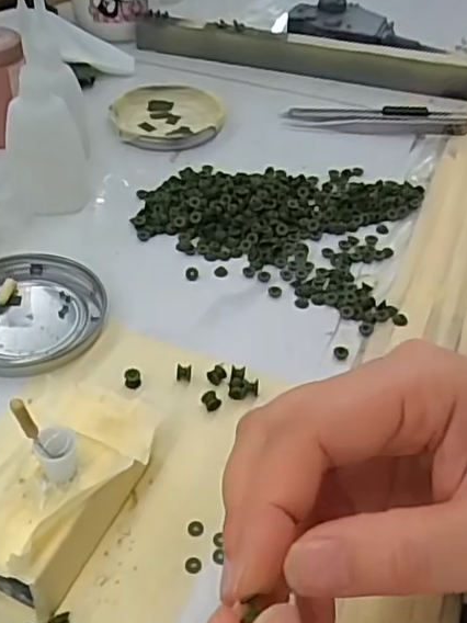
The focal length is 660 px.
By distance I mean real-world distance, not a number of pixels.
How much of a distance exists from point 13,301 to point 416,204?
243 millimetres

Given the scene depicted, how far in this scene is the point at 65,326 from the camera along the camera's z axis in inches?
12.72

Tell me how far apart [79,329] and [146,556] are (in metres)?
0.124

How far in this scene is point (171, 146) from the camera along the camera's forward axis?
0.455 m

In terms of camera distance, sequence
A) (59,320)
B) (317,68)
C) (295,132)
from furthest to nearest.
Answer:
(317,68) → (295,132) → (59,320)

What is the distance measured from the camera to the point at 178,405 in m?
0.292

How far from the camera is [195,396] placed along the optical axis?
294 millimetres

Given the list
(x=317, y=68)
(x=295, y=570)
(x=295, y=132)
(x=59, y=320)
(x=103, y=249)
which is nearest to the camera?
(x=295, y=570)

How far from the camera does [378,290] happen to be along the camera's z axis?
35.3 centimetres

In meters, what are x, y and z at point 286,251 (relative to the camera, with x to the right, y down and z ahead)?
(0.029, -0.033, 0.373)

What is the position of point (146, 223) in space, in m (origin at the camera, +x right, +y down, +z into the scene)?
(-0.051, -0.051, 0.385)

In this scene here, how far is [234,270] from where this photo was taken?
0.362 meters

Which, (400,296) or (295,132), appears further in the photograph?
(295,132)

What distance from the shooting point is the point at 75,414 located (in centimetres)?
24.2

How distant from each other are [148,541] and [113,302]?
13.7 centimetres

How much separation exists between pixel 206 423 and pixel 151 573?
0.235 ft

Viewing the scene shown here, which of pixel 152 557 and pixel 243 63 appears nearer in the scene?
pixel 152 557

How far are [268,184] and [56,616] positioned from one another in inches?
10.77

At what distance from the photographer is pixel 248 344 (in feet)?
1.057

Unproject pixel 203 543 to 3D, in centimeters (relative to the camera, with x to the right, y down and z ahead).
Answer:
(-1.1, 8.8, 24.3)

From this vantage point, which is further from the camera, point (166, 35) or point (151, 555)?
point (166, 35)

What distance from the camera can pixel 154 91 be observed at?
0.506 meters

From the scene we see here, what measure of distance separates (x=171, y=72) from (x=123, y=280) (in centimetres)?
25.1
